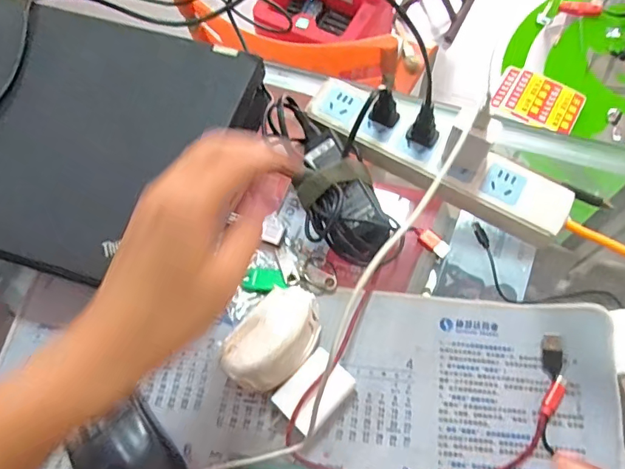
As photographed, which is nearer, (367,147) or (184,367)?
(184,367)

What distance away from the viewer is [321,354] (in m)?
0.35

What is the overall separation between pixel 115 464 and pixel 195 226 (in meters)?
0.21

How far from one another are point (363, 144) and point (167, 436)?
0.949 feet

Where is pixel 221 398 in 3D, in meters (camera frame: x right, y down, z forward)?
(-0.069, 0.126, 0.357)

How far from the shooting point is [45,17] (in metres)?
0.43

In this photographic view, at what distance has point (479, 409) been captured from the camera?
34.4 centimetres

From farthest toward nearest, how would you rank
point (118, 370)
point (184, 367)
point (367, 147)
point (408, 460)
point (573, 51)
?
point (573, 51) > point (367, 147) > point (184, 367) > point (408, 460) > point (118, 370)

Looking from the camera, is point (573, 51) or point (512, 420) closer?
point (512, 420)

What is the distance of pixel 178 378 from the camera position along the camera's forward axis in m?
0.36

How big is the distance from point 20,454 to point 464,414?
281mm

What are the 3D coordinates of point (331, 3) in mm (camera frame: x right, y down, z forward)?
(36, -426, 850)

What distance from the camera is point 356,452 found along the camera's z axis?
0.34 metres

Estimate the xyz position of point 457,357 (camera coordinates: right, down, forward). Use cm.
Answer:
(11.5, 9.8, 36.1)

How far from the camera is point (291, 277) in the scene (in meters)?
0.39

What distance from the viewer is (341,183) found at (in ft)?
1.26

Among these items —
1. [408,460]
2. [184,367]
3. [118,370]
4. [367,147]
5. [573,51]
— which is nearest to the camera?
[118,370]

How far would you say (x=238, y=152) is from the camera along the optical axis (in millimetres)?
222

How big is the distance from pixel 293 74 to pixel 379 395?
1.123 ft

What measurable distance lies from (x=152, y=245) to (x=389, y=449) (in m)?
0.24

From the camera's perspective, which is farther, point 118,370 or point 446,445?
point 446,445

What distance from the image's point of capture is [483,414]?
342 mm
